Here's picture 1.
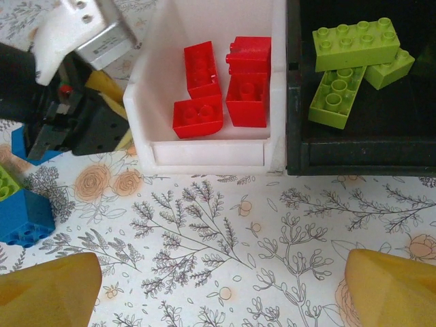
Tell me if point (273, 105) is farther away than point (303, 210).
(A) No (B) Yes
A

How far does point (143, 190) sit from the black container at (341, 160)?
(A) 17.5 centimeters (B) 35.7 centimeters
A

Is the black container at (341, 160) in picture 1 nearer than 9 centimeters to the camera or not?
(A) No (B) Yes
A

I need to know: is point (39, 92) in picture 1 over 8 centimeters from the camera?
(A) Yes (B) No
A

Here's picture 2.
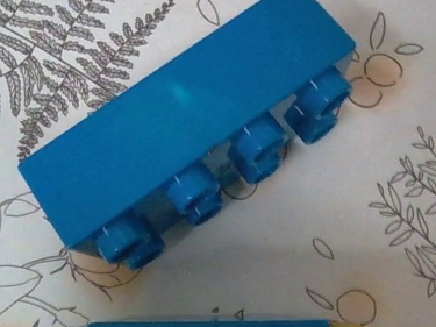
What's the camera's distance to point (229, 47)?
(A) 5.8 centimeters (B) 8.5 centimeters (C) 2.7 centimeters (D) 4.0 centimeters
B

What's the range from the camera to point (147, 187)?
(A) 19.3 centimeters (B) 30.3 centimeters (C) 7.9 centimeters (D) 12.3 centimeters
C

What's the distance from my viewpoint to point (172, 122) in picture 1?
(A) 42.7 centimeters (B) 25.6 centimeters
B

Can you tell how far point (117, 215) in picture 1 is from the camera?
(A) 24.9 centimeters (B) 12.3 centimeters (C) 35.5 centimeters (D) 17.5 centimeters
A

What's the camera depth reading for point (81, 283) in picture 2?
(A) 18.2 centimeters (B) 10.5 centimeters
B

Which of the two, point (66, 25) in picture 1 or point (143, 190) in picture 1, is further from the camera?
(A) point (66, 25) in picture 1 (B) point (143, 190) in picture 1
B

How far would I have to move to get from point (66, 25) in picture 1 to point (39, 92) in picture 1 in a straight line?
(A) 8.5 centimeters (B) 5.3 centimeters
B

